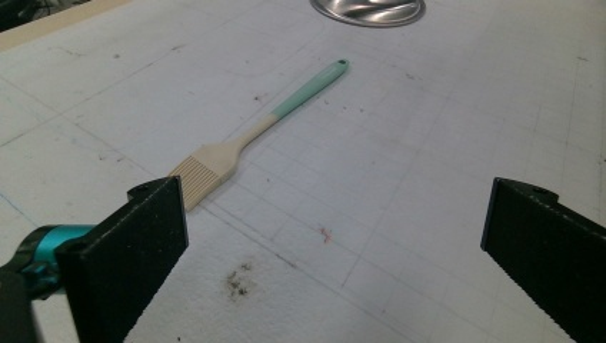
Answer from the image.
**which is nearer, the brush at pixel 260,132 or the point at 130,287**
the point at 130,287

**Determine whether the point at 369,42 is located at a distance greater than 20 cm from the camera.**
yes

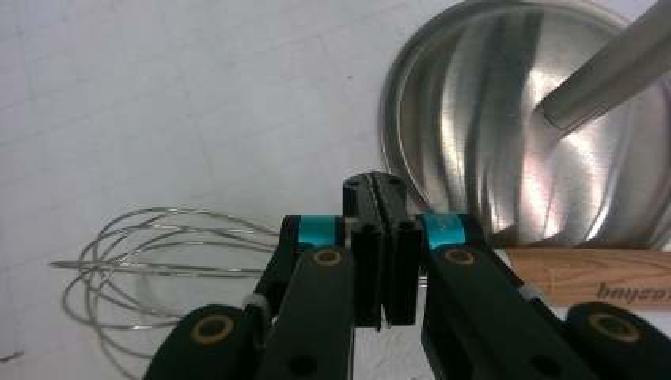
**which is nearer, the wooden handle at pixel 584,277 or the point at 81,151**
the wooden handle at pixel 584,277

**Determine whether the point at 442,205 is located at a distance greater than 28 cm from the camera.**
no

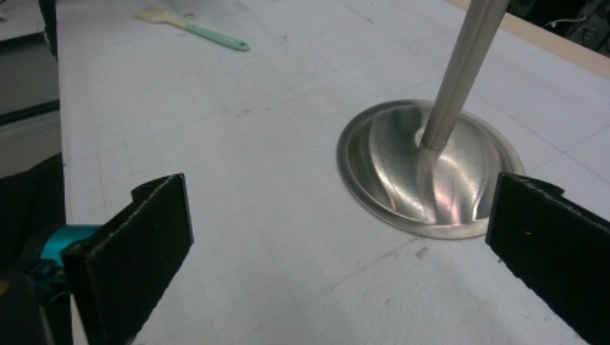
**which is nearer, the point at 66,62 or the point at 299,235**
the point at 299,235

**Determine whether the brush at pixel 194,26 is located at a distance greater than 78 cm from the camera.**
no

